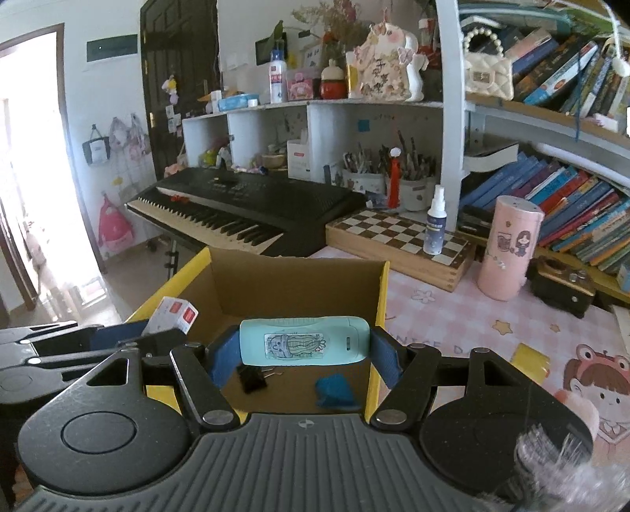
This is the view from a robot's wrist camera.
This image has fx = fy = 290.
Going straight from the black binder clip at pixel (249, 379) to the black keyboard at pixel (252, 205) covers 0.520m.
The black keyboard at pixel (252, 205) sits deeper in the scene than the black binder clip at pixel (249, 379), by 0.434m.
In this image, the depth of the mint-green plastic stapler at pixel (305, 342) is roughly 0.128m.
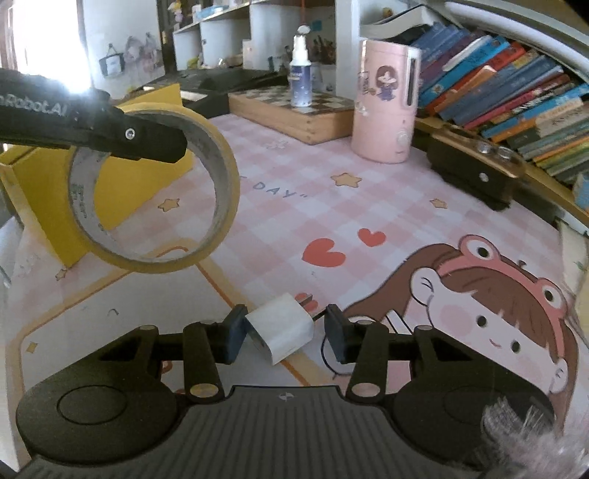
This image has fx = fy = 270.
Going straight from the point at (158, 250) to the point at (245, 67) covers 0.846m.
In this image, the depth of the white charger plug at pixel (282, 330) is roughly 0.119m.
